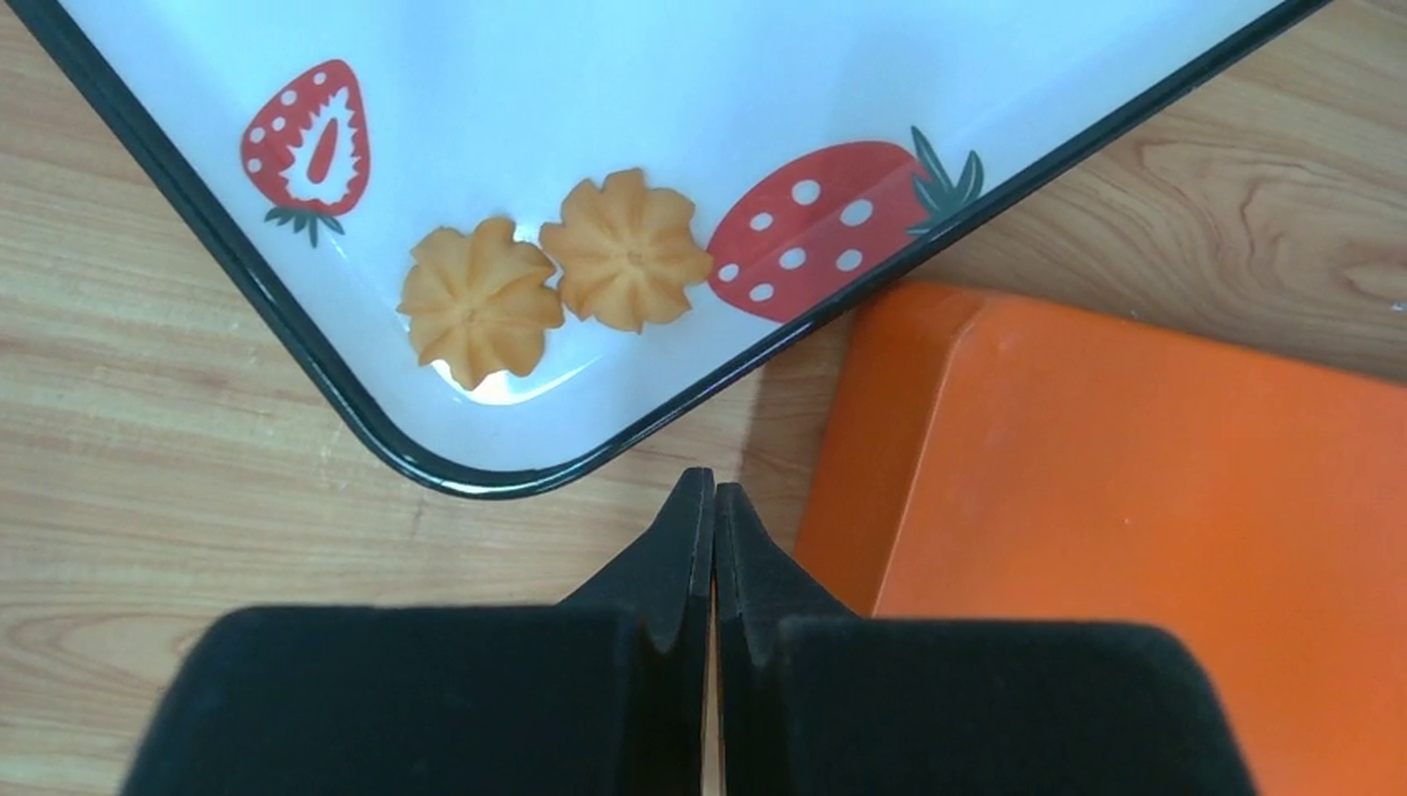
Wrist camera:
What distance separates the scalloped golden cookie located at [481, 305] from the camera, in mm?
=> about 194 mm
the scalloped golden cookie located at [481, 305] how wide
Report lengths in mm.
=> about 39 mm
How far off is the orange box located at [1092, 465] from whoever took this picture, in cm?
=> about 15.6 cm
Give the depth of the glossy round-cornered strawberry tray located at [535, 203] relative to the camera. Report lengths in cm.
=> about 19.1 cm
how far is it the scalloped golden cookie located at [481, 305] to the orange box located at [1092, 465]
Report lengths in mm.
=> about 156 mm
